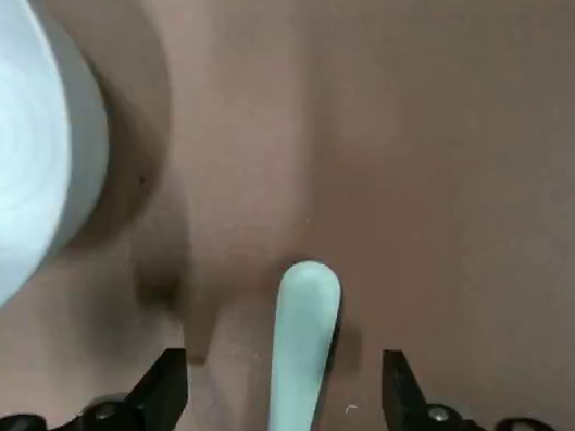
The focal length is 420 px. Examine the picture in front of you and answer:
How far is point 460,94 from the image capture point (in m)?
0.144

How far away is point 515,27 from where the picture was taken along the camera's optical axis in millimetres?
139

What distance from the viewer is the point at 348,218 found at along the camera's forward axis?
6.03 inches

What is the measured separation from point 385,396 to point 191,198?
95 mm

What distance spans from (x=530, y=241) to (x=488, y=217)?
0.018 m

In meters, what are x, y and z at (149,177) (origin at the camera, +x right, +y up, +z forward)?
(-0.050, 0.014, 0.156)

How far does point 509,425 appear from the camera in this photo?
93 mm

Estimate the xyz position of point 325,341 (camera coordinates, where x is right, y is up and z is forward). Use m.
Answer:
(0.014, -0.047, 0.156)

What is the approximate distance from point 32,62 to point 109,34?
0.088 feet

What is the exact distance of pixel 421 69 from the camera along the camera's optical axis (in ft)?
0.472

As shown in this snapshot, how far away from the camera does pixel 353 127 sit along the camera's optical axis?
0.148m

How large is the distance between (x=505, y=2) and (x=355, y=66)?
0.177ft

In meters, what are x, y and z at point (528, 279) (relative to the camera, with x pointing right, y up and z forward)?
(0.090, -0.024, 0.152)

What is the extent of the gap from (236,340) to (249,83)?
9.6cm

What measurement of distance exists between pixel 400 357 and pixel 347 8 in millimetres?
117

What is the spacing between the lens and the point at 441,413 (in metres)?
0.097

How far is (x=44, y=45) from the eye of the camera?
10.4cm

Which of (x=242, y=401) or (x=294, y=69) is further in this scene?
(x=242, y=401)

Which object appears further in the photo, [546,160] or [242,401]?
[242,401]

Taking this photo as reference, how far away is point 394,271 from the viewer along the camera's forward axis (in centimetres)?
15.5
